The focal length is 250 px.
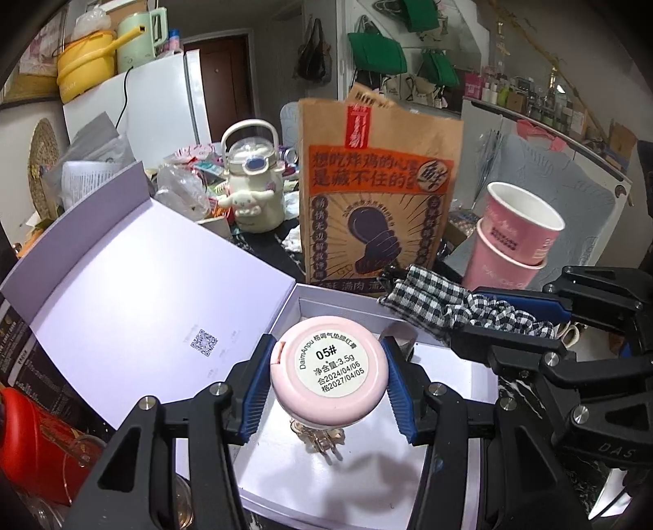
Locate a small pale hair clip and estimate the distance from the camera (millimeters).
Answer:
[320, 440], 190 millimeters

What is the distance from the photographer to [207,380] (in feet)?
0.58

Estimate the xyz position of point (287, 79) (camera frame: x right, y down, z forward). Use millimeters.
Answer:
(-415, -2148, 2092)

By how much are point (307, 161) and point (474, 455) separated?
304 mm

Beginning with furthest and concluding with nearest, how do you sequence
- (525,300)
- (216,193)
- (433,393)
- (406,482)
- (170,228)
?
(216,193) > (170,228) > (406,482) > (525,300) > (433,393)

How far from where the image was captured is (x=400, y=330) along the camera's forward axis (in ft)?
0.83

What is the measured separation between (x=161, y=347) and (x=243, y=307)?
8.8 cm

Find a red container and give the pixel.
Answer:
[31,444]

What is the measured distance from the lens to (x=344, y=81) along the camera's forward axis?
1.40m

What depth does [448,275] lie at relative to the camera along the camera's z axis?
36.2cm

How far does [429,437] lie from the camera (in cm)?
6.1

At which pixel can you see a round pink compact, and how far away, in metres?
[329,369], 0.092 metres

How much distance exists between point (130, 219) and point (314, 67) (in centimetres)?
206.4

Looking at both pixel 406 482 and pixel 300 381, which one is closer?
pixel 300 381

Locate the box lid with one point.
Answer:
(135, 294)

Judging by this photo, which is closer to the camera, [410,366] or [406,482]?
[410,366]

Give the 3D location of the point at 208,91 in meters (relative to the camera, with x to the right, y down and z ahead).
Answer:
(-1.622, -2.550, 2.488)

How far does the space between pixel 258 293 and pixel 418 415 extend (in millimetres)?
203

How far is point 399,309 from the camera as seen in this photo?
10.7cm

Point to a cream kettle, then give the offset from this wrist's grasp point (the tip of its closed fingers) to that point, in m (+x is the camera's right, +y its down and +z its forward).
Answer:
(253, 179), offset (-0.112, -0.185, 0.229)

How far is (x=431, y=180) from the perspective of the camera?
0.21 meters

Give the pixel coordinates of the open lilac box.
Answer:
(457, 381)

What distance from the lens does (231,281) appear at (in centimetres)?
23.9
